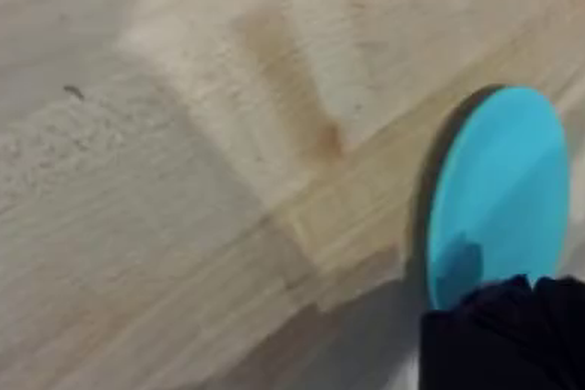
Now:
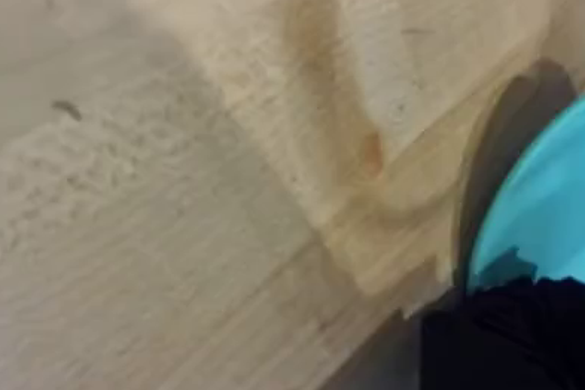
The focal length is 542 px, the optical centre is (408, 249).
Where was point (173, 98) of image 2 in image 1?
[155, 88]
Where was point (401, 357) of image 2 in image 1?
[370, 327]
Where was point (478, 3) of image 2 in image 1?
[431, 23]
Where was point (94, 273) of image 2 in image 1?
[93, 214]
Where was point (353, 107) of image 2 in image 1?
[311, 104]
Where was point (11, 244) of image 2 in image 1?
[32, 185]
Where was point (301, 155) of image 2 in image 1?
[264, 139]
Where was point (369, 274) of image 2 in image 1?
[333, 246]
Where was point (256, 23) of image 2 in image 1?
[222, 34]
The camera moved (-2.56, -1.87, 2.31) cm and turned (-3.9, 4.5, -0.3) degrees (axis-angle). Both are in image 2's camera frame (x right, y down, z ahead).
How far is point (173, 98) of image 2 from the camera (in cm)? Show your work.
Match in image 1: (155, 88)
Lens distortion: small
With the camera's turn undone = (155, 88) rotated by (3.9, -4.5, 0.3) degrees = (95, 38)
Shift in x = 95 - 173 = -78 px
Pixels from centre = 95 - 408 = -313 px
Depth = (focal length × move right - pixels from centre × move ahead) / shift = (542 × (-2.56) - (-313) × 2.31) / (-78) = (-1387.52 - (-723.03)) / (-78) = -664.49 / (-78) = 8.5 cm
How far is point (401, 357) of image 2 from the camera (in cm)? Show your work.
Match in image 1: (370, 327)
Lens distortion: small
With the camera's turn undone = (370, 327) rotated by (3.9, -4.5, 0.3) degrees = (327, 290)
Shift in x = 327 - 401 = -74 px
Pixels from centre = 327 - 408 = -81 px
Depth = (focal length × move right - pixels from centre × move ahead) / shift = (542 × (-2.56) - (-81) × 2.31) / (-74) = (-1387.52 - (-187.11)) / (-74) = -1200.41 / (-74) = 16.2 cm
